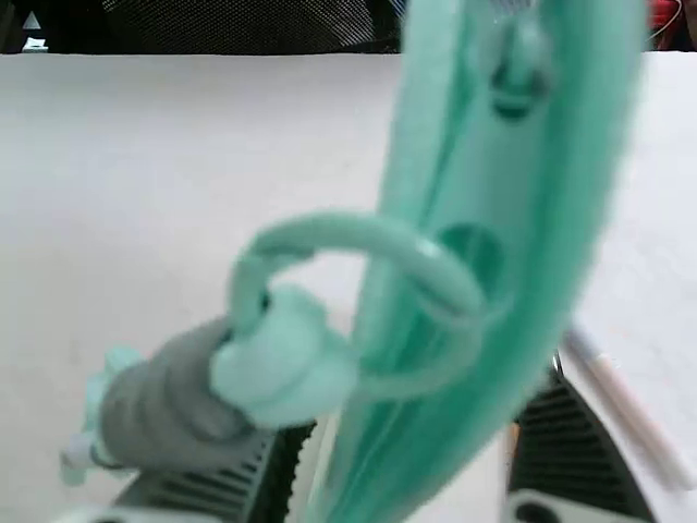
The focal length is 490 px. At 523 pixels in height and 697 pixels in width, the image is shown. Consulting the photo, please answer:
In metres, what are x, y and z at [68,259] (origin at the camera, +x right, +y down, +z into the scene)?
(-0.161, -0.002, 0.283)

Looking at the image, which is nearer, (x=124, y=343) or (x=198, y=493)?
(x=198, y=493)

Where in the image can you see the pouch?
[490, 218]

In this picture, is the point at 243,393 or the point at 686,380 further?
the point at 686,380

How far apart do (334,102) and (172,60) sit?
14.4 cm

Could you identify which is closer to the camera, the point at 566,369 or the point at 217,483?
the point at 217,483

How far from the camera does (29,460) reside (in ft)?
0.705

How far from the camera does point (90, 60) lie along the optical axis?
0.407 metres

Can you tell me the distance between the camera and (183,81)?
40.3cm

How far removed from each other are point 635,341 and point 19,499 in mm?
322

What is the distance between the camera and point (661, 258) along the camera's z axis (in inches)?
13.16

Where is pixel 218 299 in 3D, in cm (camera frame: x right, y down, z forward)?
(-7.4, 2.0, 27.8)

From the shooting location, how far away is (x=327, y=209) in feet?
1.082

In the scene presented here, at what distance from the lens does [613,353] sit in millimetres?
282

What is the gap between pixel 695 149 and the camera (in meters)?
0.416

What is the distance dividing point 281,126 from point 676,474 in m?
0.331

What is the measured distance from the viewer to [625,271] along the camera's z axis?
324 millimetres

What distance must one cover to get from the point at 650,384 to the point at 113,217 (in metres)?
0.329
